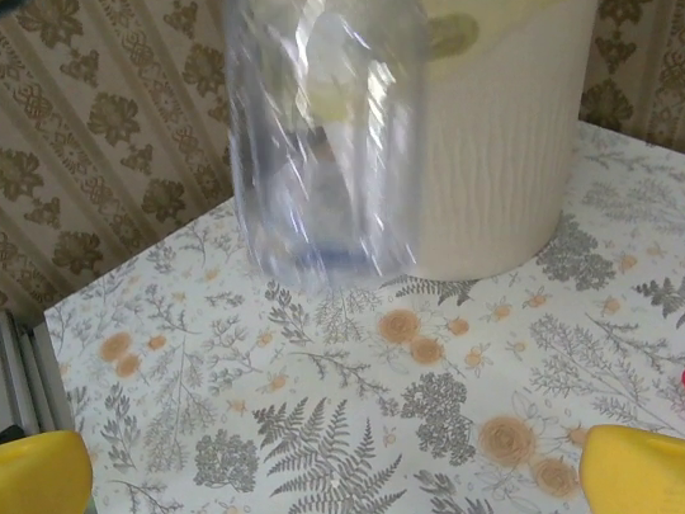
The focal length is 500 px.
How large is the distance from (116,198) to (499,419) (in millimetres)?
574

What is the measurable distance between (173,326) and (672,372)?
489 mm

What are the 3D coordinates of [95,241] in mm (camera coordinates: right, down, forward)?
(-355, -22, 701)

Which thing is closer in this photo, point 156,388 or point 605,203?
point 156,388

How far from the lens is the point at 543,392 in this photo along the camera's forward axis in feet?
1.340

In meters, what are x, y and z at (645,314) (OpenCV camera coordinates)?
(0.265, 0.050, 0.436)

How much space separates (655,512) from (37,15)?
68.2 centimetres

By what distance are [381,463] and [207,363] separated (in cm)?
21.6

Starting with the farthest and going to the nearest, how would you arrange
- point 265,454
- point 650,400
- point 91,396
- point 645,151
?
point 645,151 → point 91,396 → point 265,454 → point 650,400

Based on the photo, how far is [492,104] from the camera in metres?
0.359

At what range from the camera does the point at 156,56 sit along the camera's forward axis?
0.639 m

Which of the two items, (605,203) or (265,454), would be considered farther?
(605,203)

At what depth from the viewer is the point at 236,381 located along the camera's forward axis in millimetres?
490

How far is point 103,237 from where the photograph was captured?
27.74 inches

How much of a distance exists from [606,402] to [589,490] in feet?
1.131

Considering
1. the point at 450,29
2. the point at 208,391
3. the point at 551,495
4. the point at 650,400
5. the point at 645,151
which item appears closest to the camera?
the point at 450,29

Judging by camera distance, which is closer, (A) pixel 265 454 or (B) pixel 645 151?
(A) pixel 265 454

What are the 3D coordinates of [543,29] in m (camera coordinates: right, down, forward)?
(0.133, -0.150, 0.330)

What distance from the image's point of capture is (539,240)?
0.499 m

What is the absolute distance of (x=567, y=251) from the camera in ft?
1.657

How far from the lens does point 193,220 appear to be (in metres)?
0.778

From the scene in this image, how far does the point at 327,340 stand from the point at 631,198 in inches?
14.10

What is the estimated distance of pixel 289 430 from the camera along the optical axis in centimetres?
43.7
